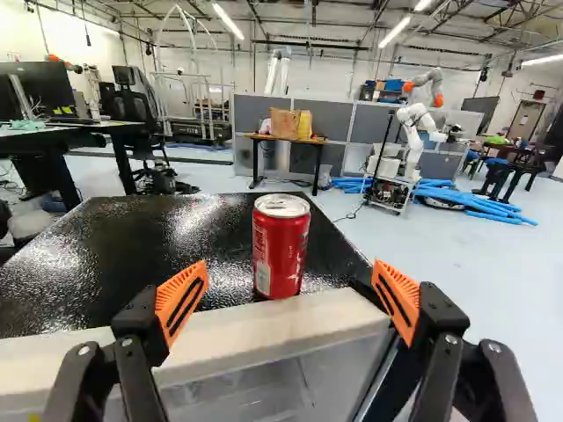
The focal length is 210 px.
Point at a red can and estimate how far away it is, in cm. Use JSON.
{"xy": [279, 251], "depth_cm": 19.7}
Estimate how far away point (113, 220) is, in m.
0.341
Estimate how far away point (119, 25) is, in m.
5.838
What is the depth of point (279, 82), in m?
3.405
